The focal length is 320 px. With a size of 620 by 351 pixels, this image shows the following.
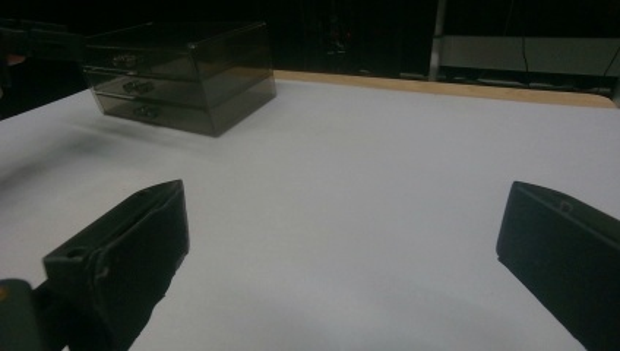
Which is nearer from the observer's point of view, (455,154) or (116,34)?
(455,154)

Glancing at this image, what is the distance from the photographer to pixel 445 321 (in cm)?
17.2

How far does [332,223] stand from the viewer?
0.799ft

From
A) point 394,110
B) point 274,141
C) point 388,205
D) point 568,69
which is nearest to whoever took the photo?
point 388,205

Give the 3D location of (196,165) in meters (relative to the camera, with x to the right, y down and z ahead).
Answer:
(-0.117, -0.010, 0.331)

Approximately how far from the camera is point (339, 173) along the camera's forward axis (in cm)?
29.4

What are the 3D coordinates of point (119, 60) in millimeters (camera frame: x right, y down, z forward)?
(-233, -141, 387)

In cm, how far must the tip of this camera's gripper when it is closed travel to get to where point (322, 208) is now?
14.7

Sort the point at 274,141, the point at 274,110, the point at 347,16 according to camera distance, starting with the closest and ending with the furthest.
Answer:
the point at 274,141
the point at 274,110
the point at 347,16

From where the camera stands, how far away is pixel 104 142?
1.308ft

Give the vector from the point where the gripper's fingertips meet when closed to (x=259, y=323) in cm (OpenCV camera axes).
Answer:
(-3.8, 7.9, 7.0)

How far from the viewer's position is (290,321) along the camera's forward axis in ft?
0.597

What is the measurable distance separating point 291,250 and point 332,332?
2.60 inches

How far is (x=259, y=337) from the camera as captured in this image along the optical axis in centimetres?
17.6

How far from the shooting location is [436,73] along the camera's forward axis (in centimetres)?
164.2

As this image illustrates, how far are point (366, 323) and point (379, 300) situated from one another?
1.7 cm

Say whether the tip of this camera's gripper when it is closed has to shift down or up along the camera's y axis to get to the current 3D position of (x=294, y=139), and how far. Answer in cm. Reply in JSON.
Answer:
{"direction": "up", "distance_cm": 4.6}

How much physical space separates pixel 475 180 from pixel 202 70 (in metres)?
0.286

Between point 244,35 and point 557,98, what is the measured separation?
1.319ft

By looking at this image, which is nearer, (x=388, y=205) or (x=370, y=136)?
(x=388, y=205)

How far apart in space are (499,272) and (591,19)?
1915 millimetres

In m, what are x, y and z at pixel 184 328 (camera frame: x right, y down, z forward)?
(-0.073, 0.089, 0.184)

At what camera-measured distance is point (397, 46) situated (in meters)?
1.665

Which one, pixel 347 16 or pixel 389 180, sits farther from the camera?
pixel 347 16

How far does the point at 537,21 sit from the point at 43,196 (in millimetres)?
2021

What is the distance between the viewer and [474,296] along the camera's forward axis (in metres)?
0.182

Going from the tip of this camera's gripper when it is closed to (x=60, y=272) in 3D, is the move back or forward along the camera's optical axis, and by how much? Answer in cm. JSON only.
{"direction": "back", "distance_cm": 5.6}
